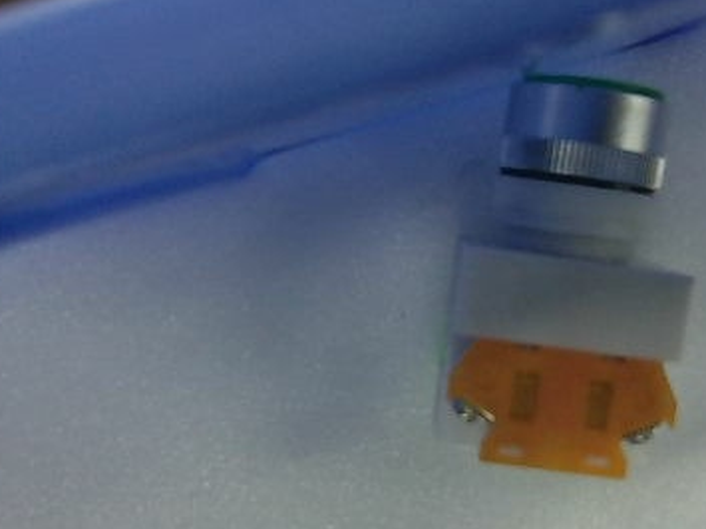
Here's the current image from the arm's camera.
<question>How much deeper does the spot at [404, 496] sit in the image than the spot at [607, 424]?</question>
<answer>0.031 m</answer>
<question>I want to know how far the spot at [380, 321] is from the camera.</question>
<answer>0.201 m</answer>
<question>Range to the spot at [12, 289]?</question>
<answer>0.206 m</answer>
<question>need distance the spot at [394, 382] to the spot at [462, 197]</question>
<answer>0.043 m</answer>
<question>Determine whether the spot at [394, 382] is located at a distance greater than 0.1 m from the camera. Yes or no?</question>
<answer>Yes</answer>
